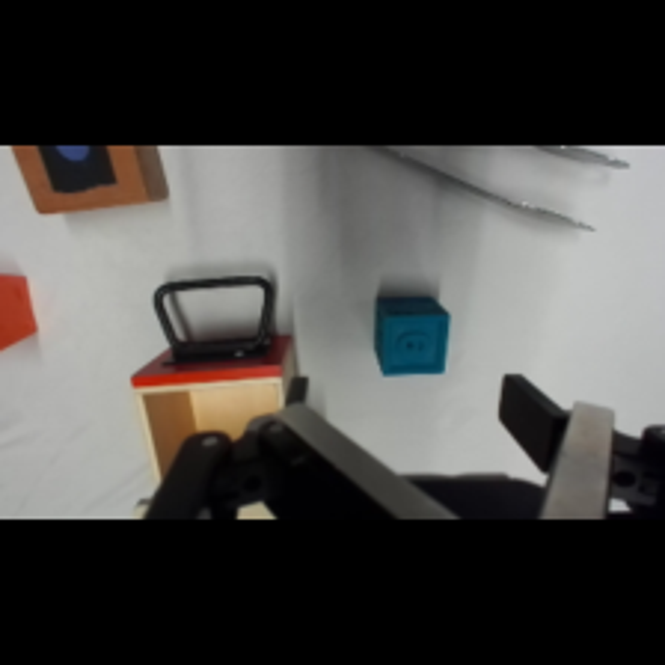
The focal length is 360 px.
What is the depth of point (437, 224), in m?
0.31
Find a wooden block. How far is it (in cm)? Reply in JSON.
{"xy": [57, 179], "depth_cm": 26.2}
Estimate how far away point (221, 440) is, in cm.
10.3
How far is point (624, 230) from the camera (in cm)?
32.0
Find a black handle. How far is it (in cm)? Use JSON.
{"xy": [182, 351], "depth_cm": 30.4}
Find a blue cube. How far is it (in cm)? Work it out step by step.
Location: (411, 333)
Edge pixels: (378, 336), (446, 336)
Span in the image = 446 - 378 = 68 px
Physical span ≈ 5.7 cm
Depth = focal length · physical span / span in the image = 360 · 5.7 / 68 = 30.2 cm
